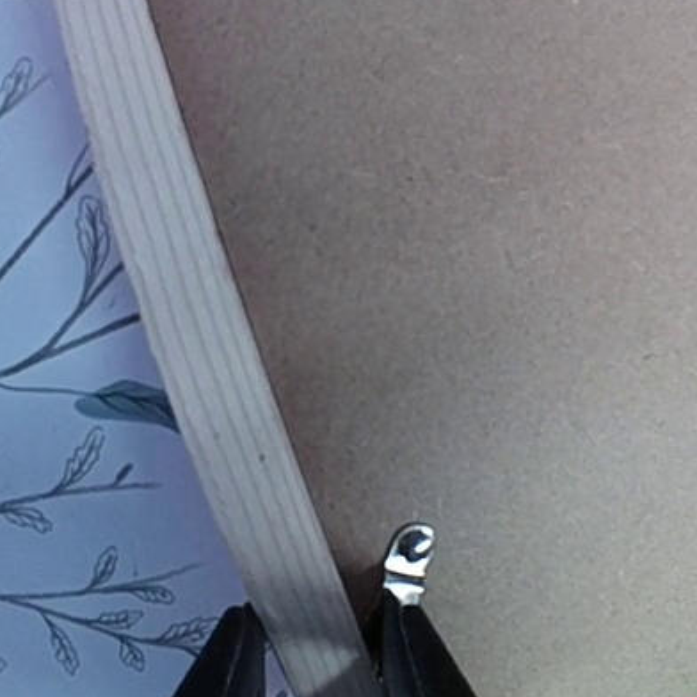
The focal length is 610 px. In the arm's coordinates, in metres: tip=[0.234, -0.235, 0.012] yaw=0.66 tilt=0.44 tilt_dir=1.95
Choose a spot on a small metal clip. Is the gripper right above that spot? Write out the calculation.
Small metal clip: pixel (411, 544)
Going straight down, the gripper lands at: (323, 630)
Error right in the image ≈ 0.015 m
Error up in the image ≈ 0.015 m
Image right, in the arm's axes = (cos(yaw), sin(yaw)) = (cos(0.66), sin(0.66)) = (0.790, 0.613)
Image up, in the arm's axes = (-sin(yaw), cos(yaw)) = (-0.613, 0.790)
Move = error right · image right + error up · image up = 0.015 · (0.790, 0.613) + 0.015 · (-0.613, 0.790) = (0.003, 0.021) m
New position = tip + move = (0.234, -0.235) + (0.003, 0.021) = (0.237, -0.214) m
Length of the move = √(0.003² + 0.021²) = 0.021 m
Lined up (within 0.02 m)? 0.021 ≥ 0.02, so no
